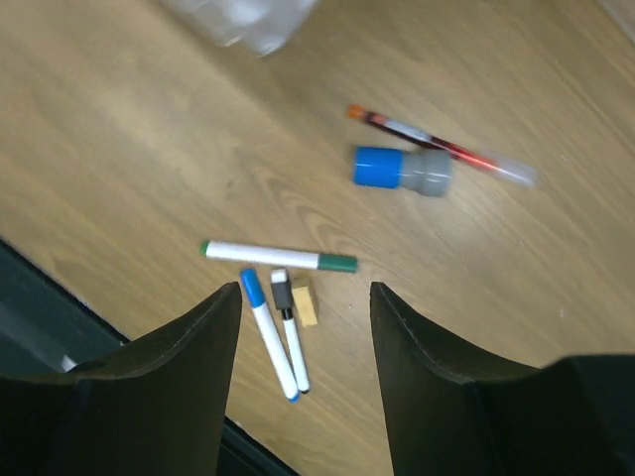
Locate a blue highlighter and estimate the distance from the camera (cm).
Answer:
(402, 169), 26.2 cm

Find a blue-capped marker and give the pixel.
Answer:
(266, 332)

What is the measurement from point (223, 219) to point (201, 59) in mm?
117

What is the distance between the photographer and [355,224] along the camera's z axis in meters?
0.301

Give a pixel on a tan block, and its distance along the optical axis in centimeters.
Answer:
(305, 302), 29.6 centimeters

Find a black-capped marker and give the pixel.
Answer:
[290,328]

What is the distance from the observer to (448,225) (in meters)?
0.297

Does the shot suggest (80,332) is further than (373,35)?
Yes

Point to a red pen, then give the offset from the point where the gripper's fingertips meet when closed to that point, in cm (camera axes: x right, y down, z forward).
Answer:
[468, 156], offset (11.2, -7.9, 12.7)

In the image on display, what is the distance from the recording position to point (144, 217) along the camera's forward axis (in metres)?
0.308

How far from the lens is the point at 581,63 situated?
26.5 centimetres

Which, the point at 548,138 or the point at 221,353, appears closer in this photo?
the point at 221,353

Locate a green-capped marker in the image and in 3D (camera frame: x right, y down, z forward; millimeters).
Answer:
(279,258), at (-32, 14, 302)

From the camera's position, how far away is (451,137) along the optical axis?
281 millimetres

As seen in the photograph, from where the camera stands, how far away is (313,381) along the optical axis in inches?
13.28

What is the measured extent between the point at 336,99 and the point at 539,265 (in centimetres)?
20.1

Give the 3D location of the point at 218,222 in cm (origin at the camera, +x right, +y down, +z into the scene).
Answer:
(-8.0, -1.4, 30.6)

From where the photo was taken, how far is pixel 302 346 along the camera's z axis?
0.329 m

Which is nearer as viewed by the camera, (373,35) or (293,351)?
(373,35)

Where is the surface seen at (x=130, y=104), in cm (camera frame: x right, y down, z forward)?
(-14.1, -10.1, 28.7)

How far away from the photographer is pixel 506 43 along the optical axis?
26.4 cm

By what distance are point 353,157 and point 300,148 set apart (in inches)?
1.58

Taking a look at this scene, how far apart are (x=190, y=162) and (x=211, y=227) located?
5.3 centimetres
